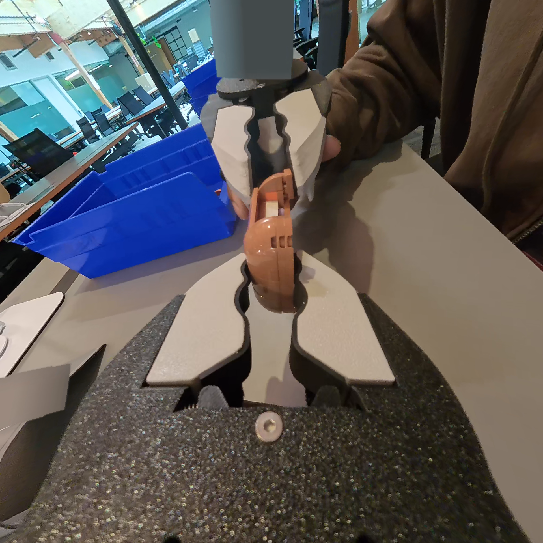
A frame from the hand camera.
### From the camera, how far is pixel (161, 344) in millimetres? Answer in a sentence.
The camera is 73 millimetres from pixel (161, 344).

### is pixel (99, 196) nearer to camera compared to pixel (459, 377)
no

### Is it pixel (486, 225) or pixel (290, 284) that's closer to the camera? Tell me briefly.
Should be pixel (290, 284).

